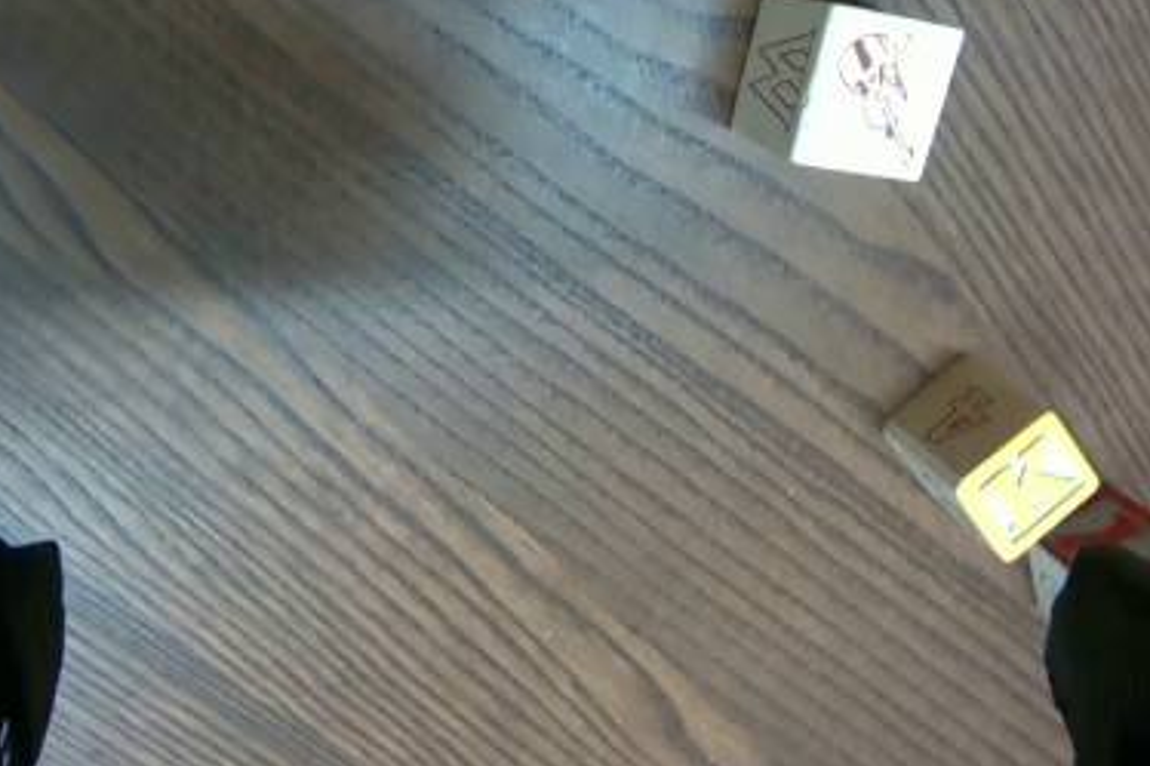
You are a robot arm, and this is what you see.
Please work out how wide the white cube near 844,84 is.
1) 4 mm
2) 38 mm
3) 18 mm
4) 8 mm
2
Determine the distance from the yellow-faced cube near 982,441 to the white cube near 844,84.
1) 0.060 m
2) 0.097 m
2
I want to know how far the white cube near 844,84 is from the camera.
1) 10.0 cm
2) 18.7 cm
2
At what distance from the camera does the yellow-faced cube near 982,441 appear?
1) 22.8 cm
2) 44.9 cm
1
